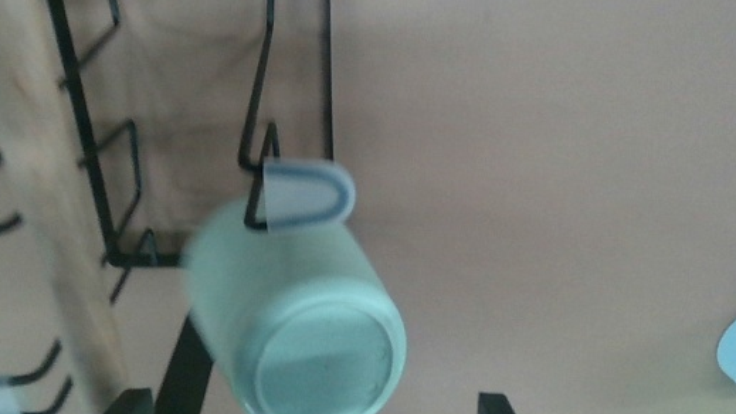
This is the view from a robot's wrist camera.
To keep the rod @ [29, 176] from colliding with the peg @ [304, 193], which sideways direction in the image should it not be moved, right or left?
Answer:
right
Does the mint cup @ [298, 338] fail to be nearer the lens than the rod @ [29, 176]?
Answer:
yes
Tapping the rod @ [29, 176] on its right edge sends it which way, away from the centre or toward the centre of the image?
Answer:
away from the centre
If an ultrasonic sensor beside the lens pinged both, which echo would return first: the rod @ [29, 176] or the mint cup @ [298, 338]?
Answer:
the rod
